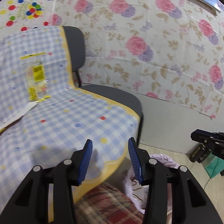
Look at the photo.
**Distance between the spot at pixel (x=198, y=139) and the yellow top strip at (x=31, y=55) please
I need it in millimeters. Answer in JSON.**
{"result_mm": 584}

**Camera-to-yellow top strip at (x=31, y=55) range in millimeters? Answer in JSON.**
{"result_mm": 293}

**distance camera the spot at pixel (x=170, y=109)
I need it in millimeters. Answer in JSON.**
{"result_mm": 590}

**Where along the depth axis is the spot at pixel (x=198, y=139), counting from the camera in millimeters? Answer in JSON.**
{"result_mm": 149}

